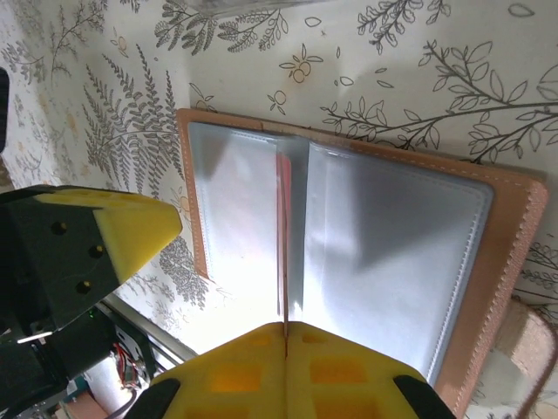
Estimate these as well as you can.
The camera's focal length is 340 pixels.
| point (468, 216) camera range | 103 mm. |
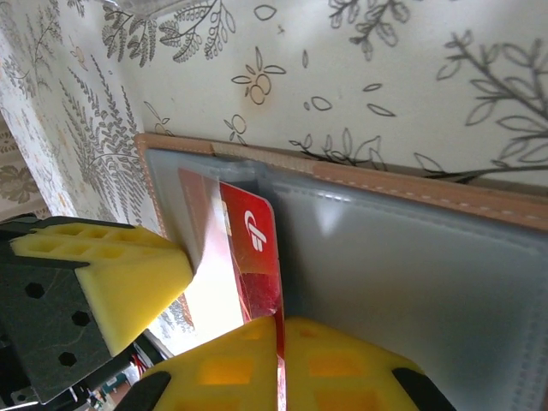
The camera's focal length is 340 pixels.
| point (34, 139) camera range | 366 mm. |
